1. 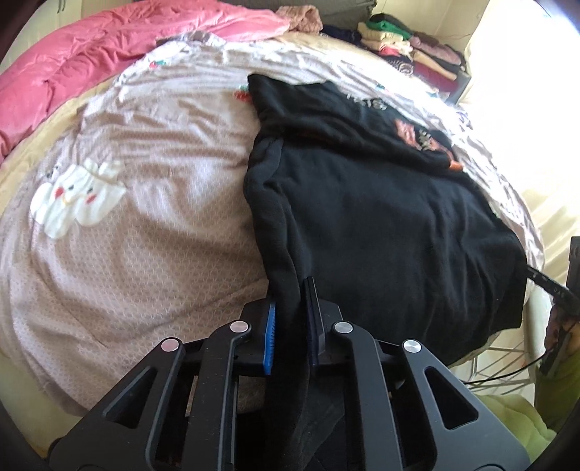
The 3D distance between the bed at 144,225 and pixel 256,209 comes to seventy-six millimetres.
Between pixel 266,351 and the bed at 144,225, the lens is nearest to pixel 266,351.
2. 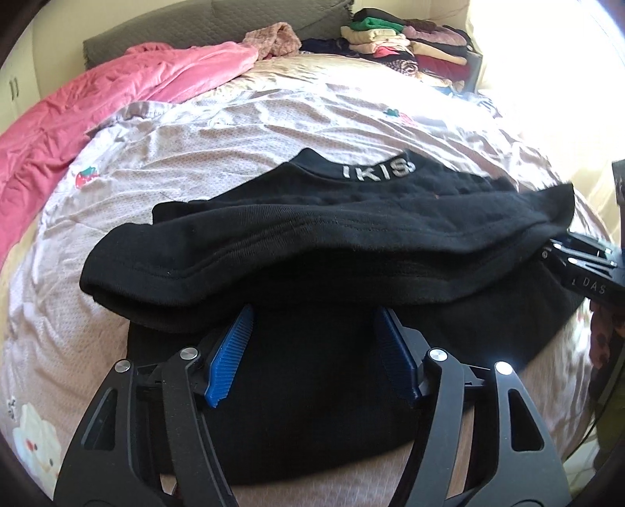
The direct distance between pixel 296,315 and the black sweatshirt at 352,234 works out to forty-eight millimetres.
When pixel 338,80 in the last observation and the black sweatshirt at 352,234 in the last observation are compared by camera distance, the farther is pixel 338,80 in the last observation.
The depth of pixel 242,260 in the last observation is ninety-five millimetres.
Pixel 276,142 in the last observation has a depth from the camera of two hundred seventy-seven millimetres.
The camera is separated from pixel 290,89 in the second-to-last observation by two hundred seventy millimetres.
